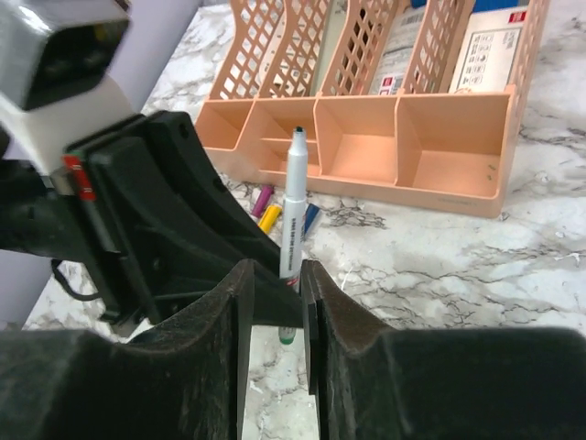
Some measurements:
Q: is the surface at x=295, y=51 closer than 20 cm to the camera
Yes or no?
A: no
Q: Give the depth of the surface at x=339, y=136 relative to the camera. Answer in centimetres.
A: It's 38.1 cm away.
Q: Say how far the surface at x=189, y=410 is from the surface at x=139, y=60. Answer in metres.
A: Just about 0.773 m.
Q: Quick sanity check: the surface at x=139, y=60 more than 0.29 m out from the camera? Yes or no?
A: yes
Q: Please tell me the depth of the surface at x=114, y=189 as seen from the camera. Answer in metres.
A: Its depth is about 0.146 m.
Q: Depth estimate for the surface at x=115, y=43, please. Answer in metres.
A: That's 0.144 m.
